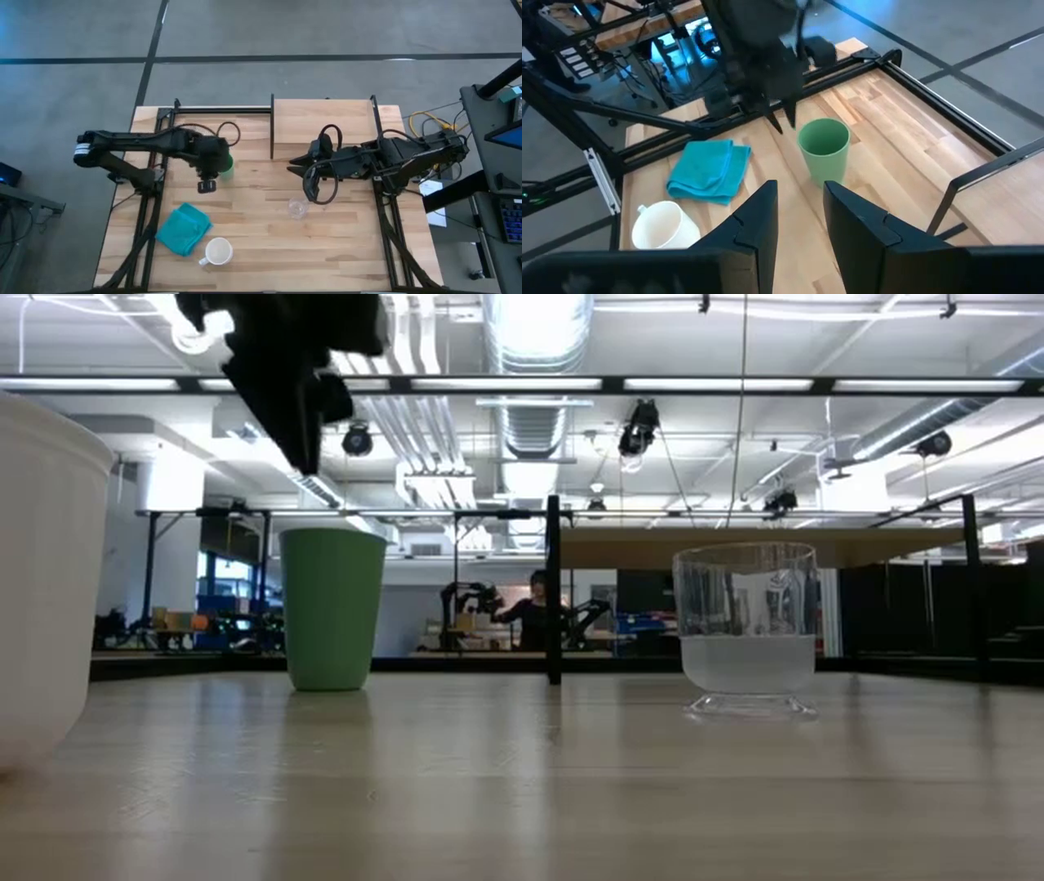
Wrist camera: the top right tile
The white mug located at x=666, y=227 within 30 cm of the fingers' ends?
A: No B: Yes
A
